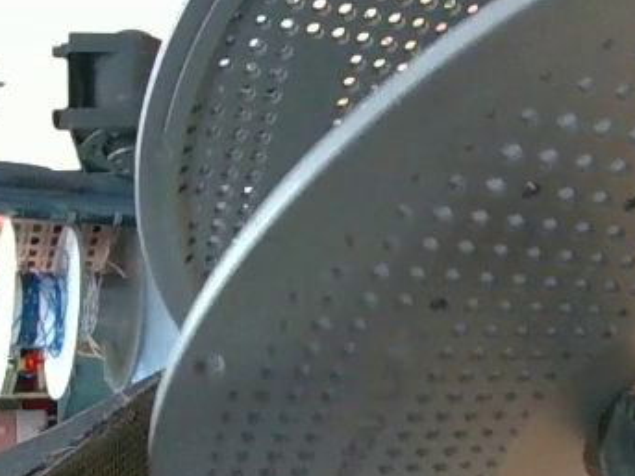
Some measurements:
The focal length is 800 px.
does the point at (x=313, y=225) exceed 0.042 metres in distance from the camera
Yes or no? yes
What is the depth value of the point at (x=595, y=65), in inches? 3.1
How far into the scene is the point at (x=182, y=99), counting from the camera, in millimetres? 149
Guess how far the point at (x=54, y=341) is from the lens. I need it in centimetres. 90.4
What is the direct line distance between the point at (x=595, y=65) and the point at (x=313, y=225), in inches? 1.3
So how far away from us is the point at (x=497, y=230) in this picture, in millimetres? 91
